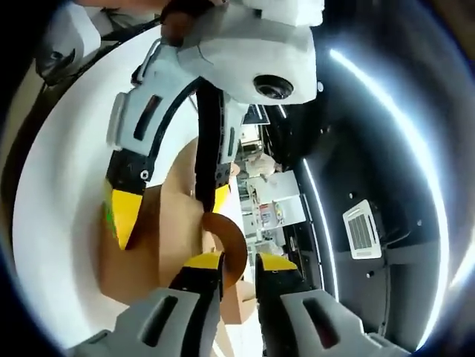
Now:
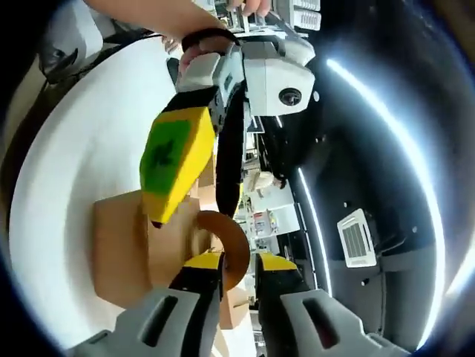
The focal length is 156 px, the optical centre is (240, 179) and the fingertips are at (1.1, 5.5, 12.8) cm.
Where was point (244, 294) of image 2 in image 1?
[253, 287]
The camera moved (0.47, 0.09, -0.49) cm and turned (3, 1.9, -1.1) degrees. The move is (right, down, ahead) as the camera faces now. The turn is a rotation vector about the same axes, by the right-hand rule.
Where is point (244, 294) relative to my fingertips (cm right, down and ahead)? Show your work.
In image 1: (253, 287)
Lens distortion: too large to triangulate
Estimated depth ≈ 26.3 cm
Right of the camera ≈ 0.8 cm
Down from the camera ≈ 24.3 cm
From the fingertips = (right, down, depth) - fingertips = (0.8, 24.3, 26.3) - (1.1, 5.5, 12.8) = (-0.3, 18.8, 13.5) cm
Would the fingertips close on that exact spot? no
